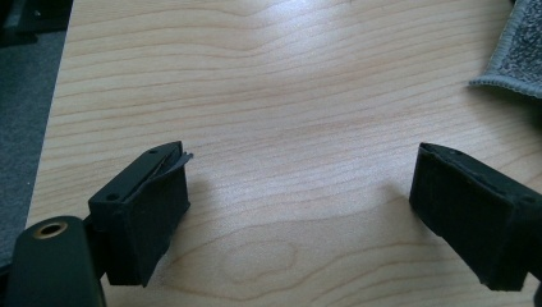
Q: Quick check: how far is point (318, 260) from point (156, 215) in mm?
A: 54
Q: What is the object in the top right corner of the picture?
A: It is a piece of grey, fuzzy cloth with a stitched edge.
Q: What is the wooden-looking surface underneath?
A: The wooden-looking surface is underneath the black gripper fingers and a grey cloth.
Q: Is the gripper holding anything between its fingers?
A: No, nothing is held.
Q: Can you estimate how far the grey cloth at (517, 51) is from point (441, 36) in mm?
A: 31
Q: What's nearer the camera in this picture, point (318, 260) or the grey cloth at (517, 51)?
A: point (318, 260)
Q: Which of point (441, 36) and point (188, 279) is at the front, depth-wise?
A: point (188, 279)
